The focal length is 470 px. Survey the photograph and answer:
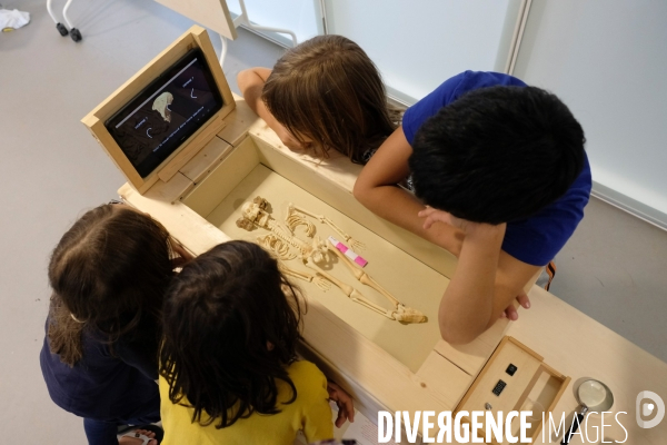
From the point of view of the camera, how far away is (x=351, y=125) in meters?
1.10

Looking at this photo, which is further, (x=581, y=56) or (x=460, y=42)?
(x=460, y=42)

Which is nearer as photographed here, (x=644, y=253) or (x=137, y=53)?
(x=644, y=253)

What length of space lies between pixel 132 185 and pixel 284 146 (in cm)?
38

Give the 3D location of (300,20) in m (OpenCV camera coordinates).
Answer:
(-0.16, -0.96, 2.27)

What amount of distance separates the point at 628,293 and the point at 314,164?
1.20 m

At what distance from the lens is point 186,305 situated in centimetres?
73

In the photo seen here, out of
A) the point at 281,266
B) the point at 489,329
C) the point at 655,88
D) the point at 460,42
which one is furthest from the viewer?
the point at 460,42

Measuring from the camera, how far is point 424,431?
854 mm

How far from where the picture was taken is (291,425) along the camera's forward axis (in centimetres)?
90

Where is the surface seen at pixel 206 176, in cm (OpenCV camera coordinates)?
(-33, -12, 122)

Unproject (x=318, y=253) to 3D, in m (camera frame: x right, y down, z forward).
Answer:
(-0.04, 0.08, 1.17)

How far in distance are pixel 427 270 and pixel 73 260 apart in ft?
2.51

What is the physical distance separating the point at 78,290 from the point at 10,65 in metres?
2.11

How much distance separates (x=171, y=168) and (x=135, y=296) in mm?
406

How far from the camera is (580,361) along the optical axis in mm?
1037

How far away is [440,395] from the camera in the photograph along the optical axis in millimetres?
878

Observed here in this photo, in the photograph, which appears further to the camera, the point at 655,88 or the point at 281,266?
the point at 655,88

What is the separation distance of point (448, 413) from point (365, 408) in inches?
10.3

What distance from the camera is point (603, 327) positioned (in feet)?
3.49

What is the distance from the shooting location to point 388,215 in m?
1.06

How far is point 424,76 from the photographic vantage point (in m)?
2.04

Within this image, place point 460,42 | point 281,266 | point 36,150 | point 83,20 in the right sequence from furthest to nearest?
point 83,20
point 36,150
point 460,42
point 281,266
